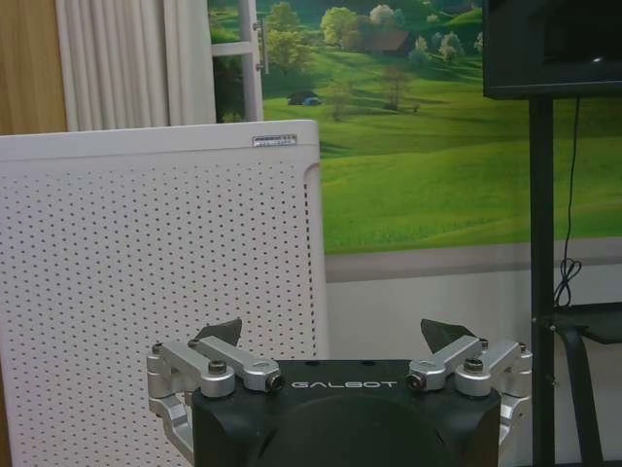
The distance from the camera to point <590, 273> comes out to 1157 mm.
The white perforated air purifier seen at <146, 292> and point <177, 328> are 77 mm apart.
Seen from the camera, point <177, 328> lies at a depth of 630 mm.
The white perforated air purifier seen at <146, 292> appears at a camera distance of 624 mm.
From the lens, point <19, 150> is about 603 mm away.
For point <308, 69> versus point <73, 258>, closer to the camera is point <73, 258>.
Relative to the camera, point <476, 300> sits at a depth of 1164 mm.
Along the camera's viewing axis, point <580, 425> is 897 mm out.
